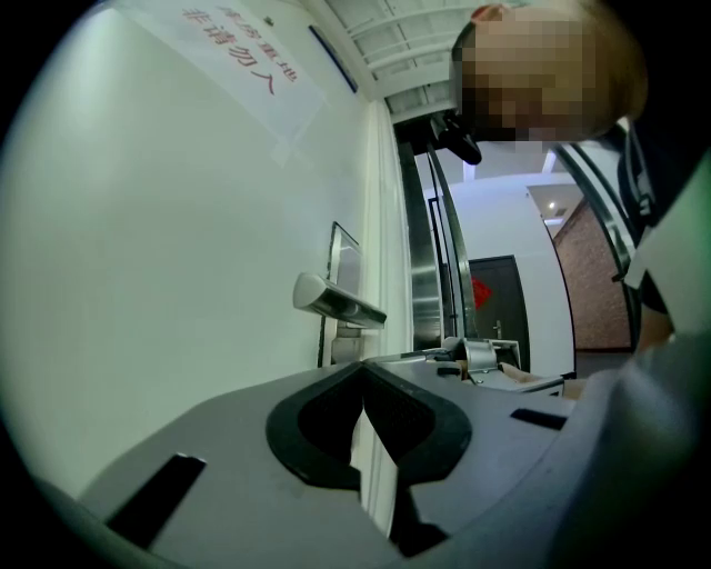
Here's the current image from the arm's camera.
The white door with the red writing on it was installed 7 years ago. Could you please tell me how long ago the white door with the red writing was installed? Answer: 7 years ago.
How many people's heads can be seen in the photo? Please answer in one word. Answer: One
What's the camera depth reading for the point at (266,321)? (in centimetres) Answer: 13 centimetres
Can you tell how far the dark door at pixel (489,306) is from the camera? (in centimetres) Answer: 220 centimetres
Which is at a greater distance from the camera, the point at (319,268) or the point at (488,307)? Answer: the point at (488,307)
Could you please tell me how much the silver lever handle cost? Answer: I'm sorry, but the handle's price can't be told from the photo.
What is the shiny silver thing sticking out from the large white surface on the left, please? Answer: A door handle.
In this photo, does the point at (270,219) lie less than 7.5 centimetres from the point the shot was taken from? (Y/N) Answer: N
